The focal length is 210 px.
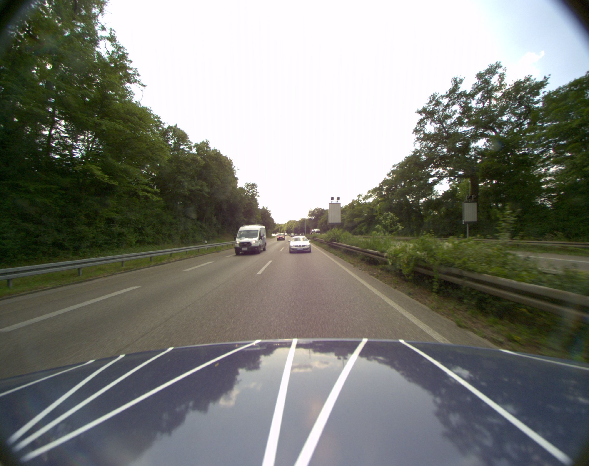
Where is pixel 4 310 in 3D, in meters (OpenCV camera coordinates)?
(-7.53, 1.93, 5.35)

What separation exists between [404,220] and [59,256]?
4930 cm

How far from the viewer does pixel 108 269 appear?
1010cm

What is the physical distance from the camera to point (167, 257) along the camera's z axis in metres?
14.9

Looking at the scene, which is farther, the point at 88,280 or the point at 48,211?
the point at 48,211

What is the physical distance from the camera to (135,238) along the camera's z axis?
15.7 meters

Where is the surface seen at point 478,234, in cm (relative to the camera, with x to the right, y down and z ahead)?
(1993, -9, 2255)

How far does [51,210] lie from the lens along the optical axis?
32.8 ft

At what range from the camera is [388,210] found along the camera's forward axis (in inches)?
1813

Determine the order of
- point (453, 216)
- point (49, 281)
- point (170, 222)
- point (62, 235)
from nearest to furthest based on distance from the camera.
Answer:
point (49, 281), point (62, 235), point (170, 222), point (453, 216)

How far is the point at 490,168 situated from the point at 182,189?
96.2 ft

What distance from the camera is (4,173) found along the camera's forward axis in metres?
8.34

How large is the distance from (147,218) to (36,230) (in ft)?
24.9

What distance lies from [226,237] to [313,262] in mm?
29012

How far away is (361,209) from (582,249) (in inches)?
1749

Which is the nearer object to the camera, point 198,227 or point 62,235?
point 62,235

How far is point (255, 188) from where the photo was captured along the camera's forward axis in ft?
162

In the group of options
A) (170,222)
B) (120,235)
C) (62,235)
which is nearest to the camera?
(62,235)

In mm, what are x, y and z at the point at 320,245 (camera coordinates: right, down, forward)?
(2860, 1113, 23350)

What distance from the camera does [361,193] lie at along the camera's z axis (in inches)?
2551

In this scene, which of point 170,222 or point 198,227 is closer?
point 170,222

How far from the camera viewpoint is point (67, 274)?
29.1 feet

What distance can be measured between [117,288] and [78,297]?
1.05 meters
